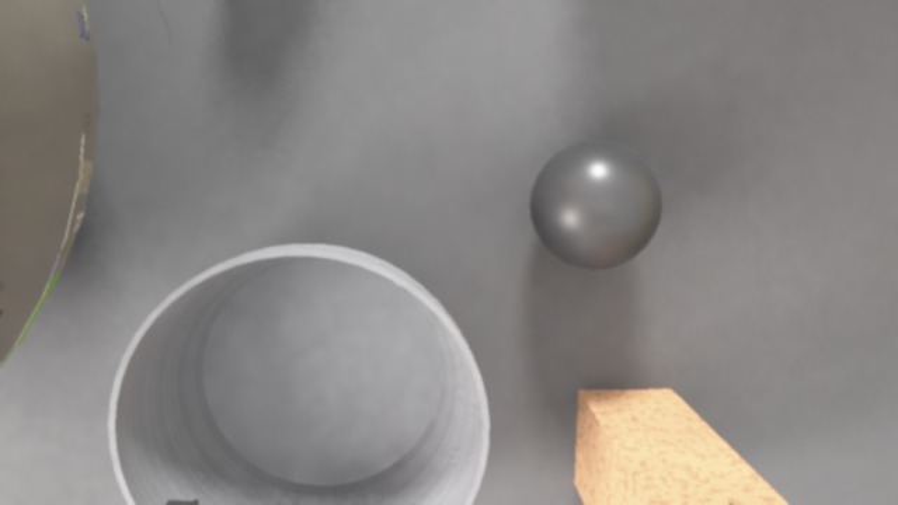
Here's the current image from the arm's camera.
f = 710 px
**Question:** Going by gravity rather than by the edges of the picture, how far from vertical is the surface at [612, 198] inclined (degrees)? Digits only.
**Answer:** 80

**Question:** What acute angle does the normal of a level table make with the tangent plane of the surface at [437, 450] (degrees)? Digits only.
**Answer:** 16

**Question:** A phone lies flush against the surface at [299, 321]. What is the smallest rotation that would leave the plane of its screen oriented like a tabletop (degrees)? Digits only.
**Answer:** 0

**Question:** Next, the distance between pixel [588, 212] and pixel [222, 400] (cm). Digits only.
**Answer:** 14.8

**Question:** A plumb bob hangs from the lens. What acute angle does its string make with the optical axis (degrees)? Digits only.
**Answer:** 10

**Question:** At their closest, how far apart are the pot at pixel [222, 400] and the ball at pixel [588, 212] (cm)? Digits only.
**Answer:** 3.9

